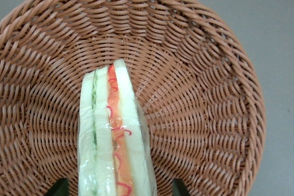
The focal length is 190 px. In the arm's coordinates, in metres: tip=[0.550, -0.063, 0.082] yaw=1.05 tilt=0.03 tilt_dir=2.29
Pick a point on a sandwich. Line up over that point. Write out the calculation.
Sandwich: at (114, 153)
Going straight down, the gripper lands at: (122, 183)
Gap right in the image ~ -0.003 m
Gap up in the image ~ 0.033 m
Image right, in the arm's axes = (cos(yaw), sin(yaw)) = (cos(1.05), sin(1.05)) = (0.498, 0.867)
Image up, in the arm's axes = (-sin(yaw), cos(yaw)) = (-0.867, 0.498)
Move = gap right * image right + gap up * image up = -0.003 * (0.498, 0.867) + 0.033 * (-0.867, 0.498) = (-0.030, 0.014) m
Target = tip + move = (0.550, -0.063) + (-0.030, 0.014) = (0.520, -0.049) m
Distance to move = sqrt((-0.030)**2 + 0.014**2) = 0.033 m
Lined up before the move (within 0.02 m)? 0.033 >= 0.02, so no
